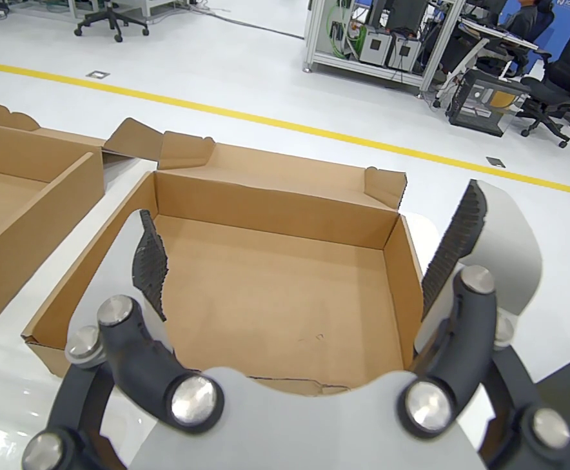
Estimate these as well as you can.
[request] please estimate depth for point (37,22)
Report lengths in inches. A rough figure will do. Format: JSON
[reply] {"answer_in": 105}
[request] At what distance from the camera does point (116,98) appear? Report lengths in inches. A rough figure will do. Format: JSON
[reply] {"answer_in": 77}
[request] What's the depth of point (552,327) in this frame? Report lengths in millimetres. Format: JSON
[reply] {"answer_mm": 1260}
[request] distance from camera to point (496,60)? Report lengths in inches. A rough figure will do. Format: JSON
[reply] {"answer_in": 92}
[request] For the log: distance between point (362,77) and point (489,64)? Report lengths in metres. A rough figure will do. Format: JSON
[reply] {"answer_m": 1.15}
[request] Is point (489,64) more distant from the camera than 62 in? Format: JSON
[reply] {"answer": true}
